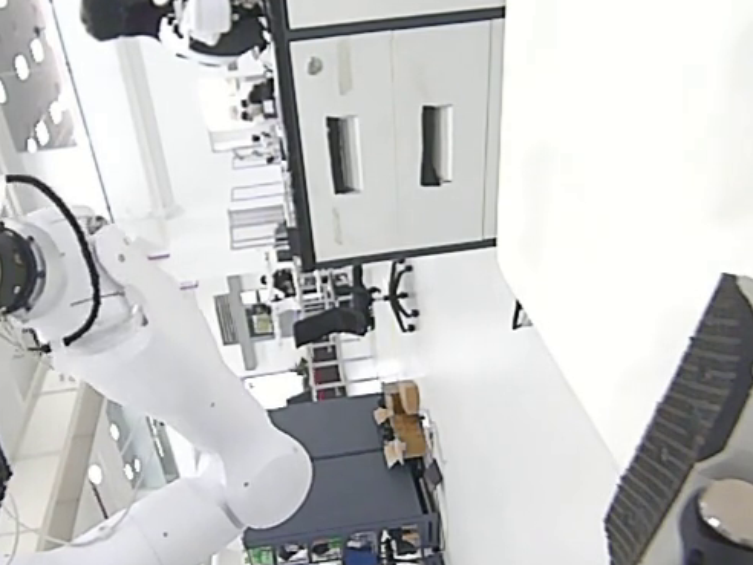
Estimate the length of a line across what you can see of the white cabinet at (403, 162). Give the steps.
Physical size ≈ 31.6 cm
Edges: (395, 29), (410, 251)
Apparent size = √((410 − 395)² + (251 − 29)²) = 223 px
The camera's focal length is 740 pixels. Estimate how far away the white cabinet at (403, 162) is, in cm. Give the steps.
Distance = focal length × physical size ÷ apparent size = 740 × 31.6 ÷ 223 = 104.9 cm
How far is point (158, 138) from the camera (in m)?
5.87
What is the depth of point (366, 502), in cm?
419.6
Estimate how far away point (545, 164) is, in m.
0.64
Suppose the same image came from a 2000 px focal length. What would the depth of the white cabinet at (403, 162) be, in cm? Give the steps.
Distance = focal length × physical size ÷ apparent size = 2000 × 31.6 ÷ 223 = 283.4 cm
